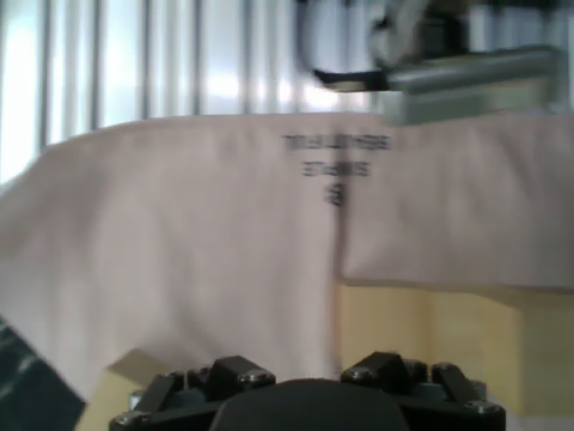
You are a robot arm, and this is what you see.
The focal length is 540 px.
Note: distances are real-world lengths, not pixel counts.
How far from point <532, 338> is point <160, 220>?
about 0.279 metres
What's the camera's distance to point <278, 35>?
about 0.435 metres
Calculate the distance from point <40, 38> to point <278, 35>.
about 0.189 metres
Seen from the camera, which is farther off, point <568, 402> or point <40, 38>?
point <40, 38>
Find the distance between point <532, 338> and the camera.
about 0.298 metres
